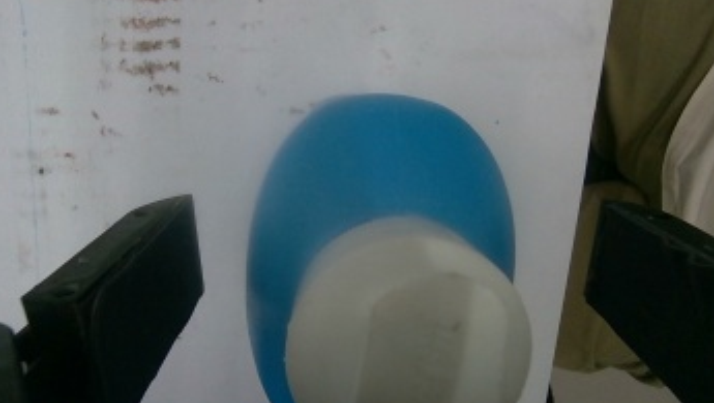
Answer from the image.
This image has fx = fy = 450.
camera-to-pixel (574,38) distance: 23.7 centimeters
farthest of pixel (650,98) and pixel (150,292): pixel (650,98)
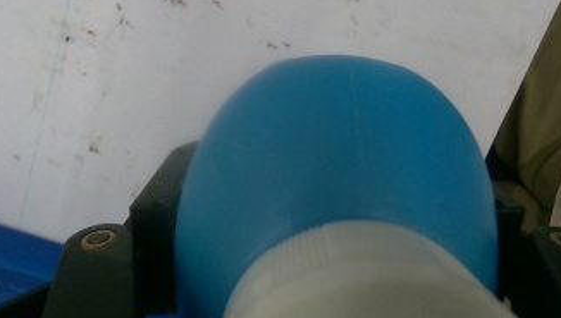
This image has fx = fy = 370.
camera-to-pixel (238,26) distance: 23.8 centimeters
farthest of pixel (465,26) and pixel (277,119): pixel (465,26)
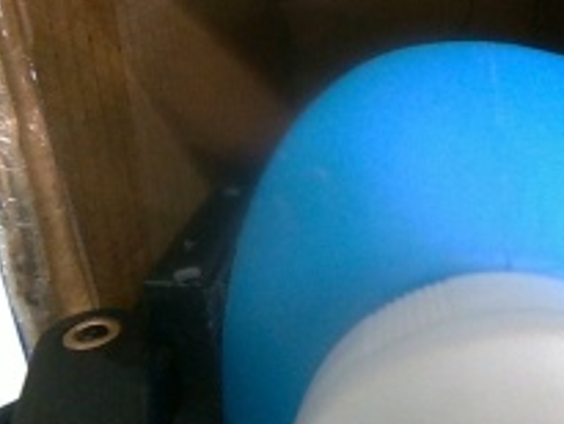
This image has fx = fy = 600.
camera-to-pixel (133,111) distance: 9.0 centimeters
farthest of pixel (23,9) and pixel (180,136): pixel (180,136)
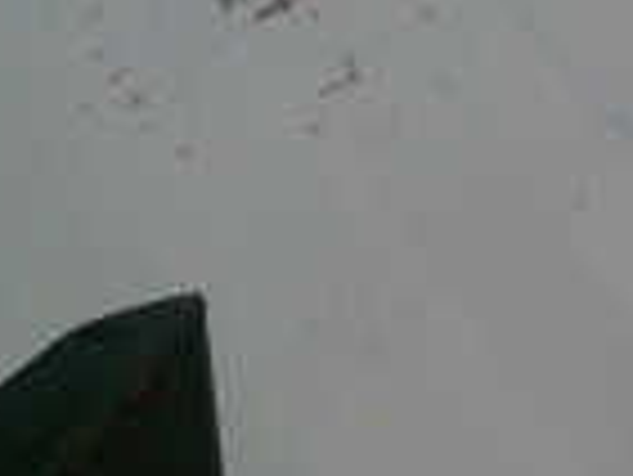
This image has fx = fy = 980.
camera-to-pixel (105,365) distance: 8.5 centimeters
